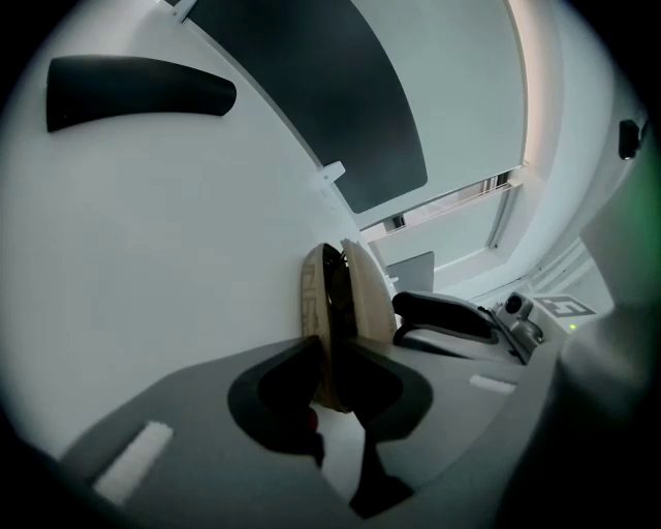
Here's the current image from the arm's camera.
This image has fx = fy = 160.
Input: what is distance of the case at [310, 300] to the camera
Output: 12.8 centimetres.
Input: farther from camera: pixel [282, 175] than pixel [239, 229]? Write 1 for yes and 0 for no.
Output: 1
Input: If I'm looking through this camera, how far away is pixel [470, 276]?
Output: 107.3 centimetres.
